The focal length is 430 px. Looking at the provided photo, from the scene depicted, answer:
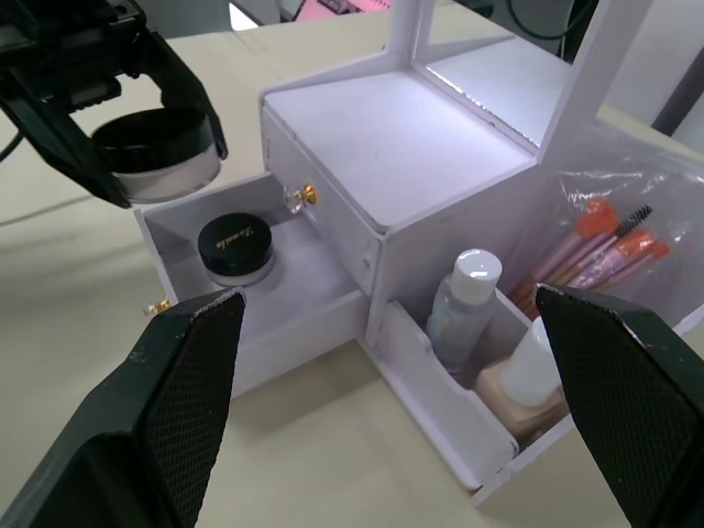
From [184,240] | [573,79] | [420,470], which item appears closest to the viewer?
[573,79]

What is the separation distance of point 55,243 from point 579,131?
388 millimetres

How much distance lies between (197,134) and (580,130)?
213 millimetres

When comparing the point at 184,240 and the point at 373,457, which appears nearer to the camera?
the point at 373,457

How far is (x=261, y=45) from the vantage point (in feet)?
2.091

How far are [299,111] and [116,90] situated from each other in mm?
109

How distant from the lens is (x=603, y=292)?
0.941ft

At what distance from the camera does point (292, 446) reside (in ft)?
0.850

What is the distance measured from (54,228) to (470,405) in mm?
350

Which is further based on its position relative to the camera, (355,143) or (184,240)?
(184,240)

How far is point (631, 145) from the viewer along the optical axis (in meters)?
0.248

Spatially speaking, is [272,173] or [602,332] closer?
[602,332]

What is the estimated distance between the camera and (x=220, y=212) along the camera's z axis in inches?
13.02

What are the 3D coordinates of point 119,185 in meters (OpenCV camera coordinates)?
(-0.105, -0.034, 0.192)

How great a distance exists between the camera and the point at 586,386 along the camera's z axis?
8.1cm

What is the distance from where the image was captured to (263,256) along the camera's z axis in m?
0.307

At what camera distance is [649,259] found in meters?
0.269

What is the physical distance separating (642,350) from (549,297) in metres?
0.030

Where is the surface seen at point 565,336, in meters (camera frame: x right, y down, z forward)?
(0.044, 0.015, 0.090)

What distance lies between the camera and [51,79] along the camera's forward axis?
19.3 centimetres

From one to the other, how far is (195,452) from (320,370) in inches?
9.00

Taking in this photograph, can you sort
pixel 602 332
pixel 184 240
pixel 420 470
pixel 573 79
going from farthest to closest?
pixel 184 240
pixel 420 470
pixel 573 79
pixel 602 332

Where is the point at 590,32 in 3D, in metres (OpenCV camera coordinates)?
(0.111, -0.108, 0.201)
